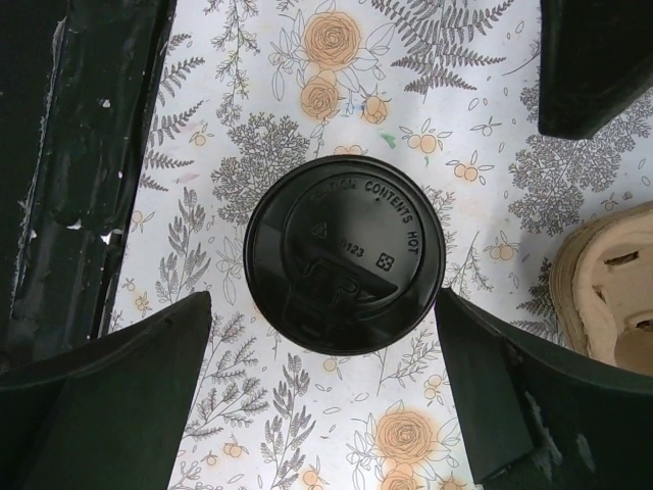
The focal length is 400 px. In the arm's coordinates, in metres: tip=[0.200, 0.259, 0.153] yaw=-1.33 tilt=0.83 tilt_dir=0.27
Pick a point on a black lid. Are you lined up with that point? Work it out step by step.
Black lid: pixel (345, 237)
Going straight down, the gripper lands at: (325, 292)
Offset right in the image ≈ 0.008 m
Offset up in the image ≈ 0.024 m
Image right, in the arm's axes = (cos(yaw), sin(yaw)) = (cos(-1.33), sin(-1.33)) = (0.238, -0.971)
Image up, in the arm's axes = (-sin(yaw), cos(yaw)) = (0.971, 0.238)
Move = offset right * image right + offset up * image up = 0.008 * (0.238, -0.971) + 0.024 * (0.971, 0.238) = (0.025, -0.002) m
Goal = tip + move = (0.200, 0.259) + (0.025, -0.002) = (0.225, 0.257) m
Length of the move = sqrt(0.025^2 + (-0.002)^2) = 0.025 m
Lined up (within 0.02 m)? 0.025 >= 0.02, so no
